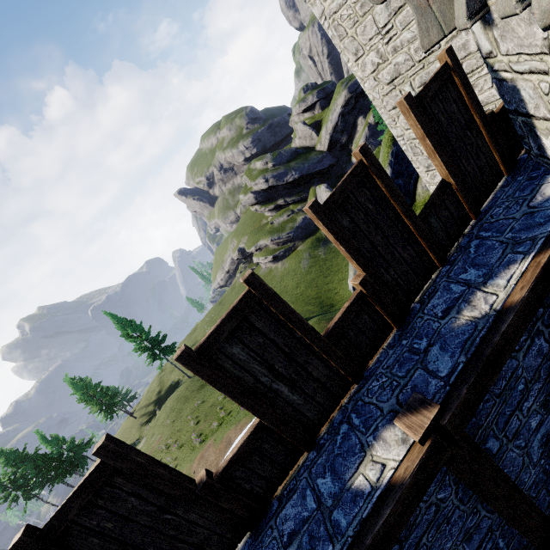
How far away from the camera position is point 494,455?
10.3 feet

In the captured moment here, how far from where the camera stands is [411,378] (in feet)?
10.1

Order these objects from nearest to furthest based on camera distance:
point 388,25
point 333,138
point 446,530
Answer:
1. point 446,530
2. point 388,25
3. point 333,138

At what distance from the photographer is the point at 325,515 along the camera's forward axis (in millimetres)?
2738

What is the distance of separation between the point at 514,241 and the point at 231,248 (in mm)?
63888

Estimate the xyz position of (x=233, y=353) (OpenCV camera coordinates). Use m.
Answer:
(-0.45, 0.84, 2.94)

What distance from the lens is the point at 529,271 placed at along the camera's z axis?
2.99m

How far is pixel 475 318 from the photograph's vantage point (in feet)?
9.93

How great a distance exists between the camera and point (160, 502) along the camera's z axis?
2.80 metres

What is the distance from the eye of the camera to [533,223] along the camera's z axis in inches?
131

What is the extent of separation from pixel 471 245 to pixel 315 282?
3753 cm

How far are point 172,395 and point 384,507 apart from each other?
1752 inches

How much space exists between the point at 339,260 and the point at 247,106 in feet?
181

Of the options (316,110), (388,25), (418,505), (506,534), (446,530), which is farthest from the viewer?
(316,110)

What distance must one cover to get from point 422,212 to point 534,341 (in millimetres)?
1990

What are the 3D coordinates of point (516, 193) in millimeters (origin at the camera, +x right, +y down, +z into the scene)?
(3369, -1131, 3830)

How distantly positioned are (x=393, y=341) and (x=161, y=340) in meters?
39.8

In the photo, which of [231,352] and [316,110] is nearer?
[231,352]

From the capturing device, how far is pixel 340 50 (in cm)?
723

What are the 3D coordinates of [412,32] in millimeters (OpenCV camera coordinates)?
(2876, -5093, 5770)

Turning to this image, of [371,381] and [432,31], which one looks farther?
[432,31]

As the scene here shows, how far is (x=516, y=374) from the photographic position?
10.3 ft
